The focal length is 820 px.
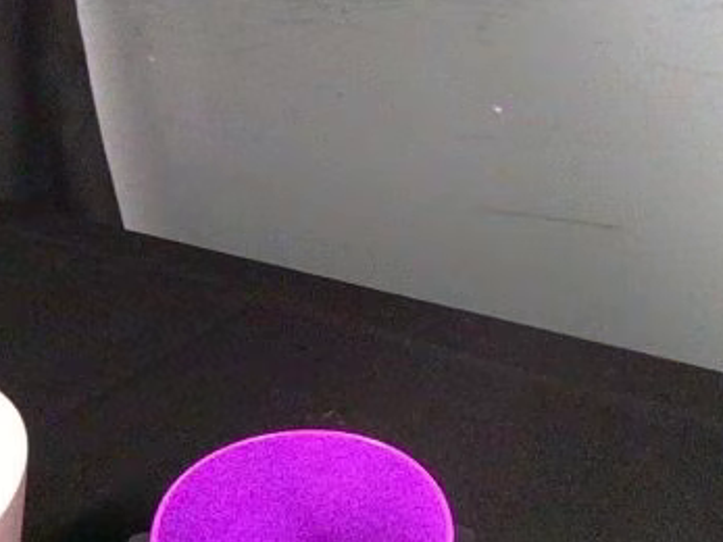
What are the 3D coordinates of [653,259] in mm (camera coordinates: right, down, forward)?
(227, -9, 686)

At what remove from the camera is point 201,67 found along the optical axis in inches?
33.48

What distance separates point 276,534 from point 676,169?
1.842 feet

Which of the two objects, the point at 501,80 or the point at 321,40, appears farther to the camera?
the point at 321,40

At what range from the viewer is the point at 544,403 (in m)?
0.363

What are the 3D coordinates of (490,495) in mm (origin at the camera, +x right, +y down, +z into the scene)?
(46, 81, 309)

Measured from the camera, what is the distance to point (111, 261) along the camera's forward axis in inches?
20.15

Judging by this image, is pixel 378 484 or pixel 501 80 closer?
pixel 378 484

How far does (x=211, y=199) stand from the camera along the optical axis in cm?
91.1

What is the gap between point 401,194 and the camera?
78.2 centimetres

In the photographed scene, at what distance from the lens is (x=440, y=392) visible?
36.9cm

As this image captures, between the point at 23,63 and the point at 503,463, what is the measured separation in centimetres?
72.5

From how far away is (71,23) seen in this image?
80.6 cm

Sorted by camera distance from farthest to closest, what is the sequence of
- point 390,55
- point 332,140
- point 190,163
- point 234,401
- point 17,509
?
point 190,163 > point 332,140 > point 390,55 > point 234,401 > point 17,509

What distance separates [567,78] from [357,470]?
561 mm

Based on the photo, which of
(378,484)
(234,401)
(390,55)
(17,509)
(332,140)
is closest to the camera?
(378,484)

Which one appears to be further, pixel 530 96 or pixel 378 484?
pixel 530 96

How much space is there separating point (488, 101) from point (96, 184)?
41.7 centimetres

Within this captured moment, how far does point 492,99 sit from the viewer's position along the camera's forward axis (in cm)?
70.3

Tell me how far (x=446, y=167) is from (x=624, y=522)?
0.485m

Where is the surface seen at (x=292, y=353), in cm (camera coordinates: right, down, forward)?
(-3.4, 4.0, 40.3)

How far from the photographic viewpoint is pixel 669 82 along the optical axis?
0.632 m

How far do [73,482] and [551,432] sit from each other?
0.191 meters
